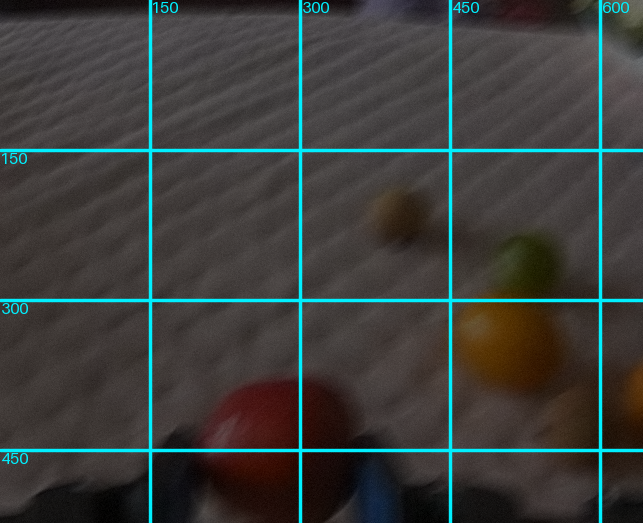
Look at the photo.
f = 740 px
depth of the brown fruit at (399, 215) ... 308 mm
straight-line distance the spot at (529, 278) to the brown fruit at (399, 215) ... 61 mm
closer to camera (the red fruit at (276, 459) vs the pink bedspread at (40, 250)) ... the red fruit
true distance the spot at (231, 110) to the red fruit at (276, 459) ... 292 mm
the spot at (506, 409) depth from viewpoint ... 248 mm
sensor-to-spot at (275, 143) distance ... 376 mm
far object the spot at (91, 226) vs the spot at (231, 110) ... the spot at (231, 110)
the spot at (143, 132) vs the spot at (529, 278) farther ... the spot at (143, 132)
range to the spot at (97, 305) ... 277 mm
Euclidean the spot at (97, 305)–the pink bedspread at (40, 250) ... 46 mm
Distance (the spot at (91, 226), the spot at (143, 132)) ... 82 mm
